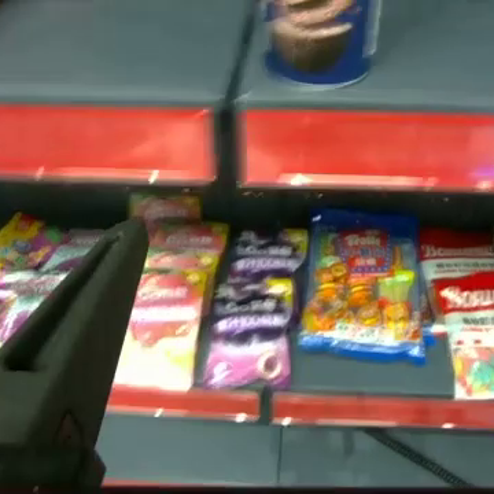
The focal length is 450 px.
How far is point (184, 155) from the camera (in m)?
0.254
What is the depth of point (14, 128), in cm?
25.7
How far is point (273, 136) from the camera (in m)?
0.243
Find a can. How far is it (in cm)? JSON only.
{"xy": [323, 29], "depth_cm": 22.4}
